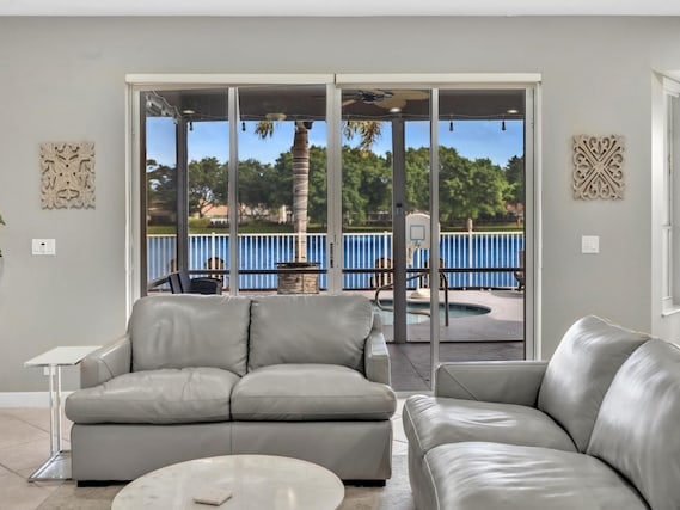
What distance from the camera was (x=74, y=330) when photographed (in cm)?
468

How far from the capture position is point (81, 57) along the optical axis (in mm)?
4630

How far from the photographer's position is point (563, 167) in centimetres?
474

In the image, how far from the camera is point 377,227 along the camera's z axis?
4819 mm

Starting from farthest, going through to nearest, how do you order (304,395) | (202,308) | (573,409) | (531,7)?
(531,7) → (202,308) → (304,395) → (573,409)

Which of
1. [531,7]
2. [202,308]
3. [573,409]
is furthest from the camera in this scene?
[531,7]

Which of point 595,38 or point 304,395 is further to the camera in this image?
point 595,38

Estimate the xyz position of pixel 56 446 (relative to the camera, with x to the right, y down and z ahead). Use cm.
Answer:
(-151, 102, 353)

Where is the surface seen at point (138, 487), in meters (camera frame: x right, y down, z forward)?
(-0.67, 0.77, 2.20)

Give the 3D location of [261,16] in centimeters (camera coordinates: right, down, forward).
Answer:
(-55, -167, 465)

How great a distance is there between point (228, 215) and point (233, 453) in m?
2.08

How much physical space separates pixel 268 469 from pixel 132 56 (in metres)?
3.38

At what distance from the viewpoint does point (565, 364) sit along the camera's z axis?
2.74m

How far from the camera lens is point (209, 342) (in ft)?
12.1

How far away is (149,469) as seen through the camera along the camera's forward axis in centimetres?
307

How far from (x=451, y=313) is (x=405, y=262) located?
51 centimetres

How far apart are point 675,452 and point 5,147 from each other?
14.7ft

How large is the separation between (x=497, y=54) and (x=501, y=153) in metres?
0.70

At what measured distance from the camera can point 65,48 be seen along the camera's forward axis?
15.2 ft

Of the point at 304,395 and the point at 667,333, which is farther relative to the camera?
the point at 667,333

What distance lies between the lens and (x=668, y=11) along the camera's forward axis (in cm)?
462

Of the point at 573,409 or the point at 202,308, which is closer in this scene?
the point at 573,409

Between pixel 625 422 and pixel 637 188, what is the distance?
3114 mm
